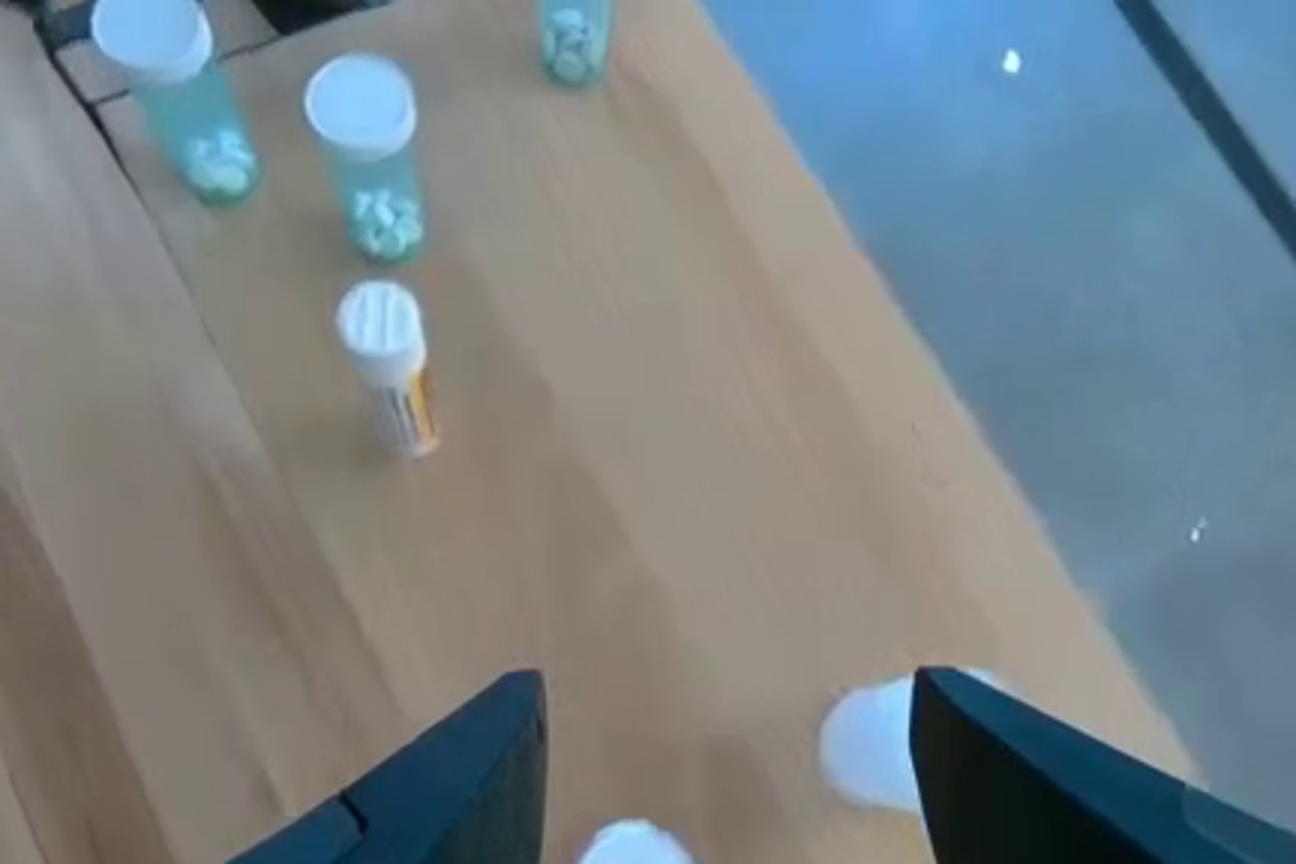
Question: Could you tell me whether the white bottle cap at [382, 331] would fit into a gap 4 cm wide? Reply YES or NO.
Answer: YES

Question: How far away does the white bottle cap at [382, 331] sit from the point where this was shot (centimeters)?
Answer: 22 cm

